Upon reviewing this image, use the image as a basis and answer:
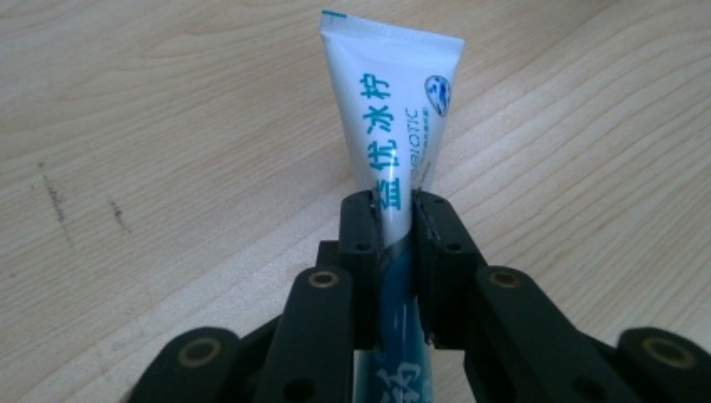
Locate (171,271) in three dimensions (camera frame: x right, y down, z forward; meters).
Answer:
(-0.074, 0.028, 0.145)

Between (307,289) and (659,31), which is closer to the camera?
(307,289)

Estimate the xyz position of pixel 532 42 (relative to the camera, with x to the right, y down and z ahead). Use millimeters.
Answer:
(84, -76, 172)

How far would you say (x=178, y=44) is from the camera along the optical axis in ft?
0.561

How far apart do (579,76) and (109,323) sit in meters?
0.227

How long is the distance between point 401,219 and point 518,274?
34mm

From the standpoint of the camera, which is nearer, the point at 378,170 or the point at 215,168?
the point at 378,170

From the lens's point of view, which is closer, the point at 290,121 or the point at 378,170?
the point at 378,170

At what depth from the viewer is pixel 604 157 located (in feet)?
0.518

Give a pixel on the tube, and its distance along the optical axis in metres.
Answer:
(389, 118), 0.096 metres

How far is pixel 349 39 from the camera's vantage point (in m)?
0.093

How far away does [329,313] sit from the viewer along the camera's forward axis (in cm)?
6.3

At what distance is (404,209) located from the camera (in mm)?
99

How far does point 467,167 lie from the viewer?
6.16 inches

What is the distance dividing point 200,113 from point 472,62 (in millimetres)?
126

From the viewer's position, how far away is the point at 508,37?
6.79 inches

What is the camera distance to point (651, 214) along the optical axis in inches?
5.97

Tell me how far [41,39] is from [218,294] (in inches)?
5.91
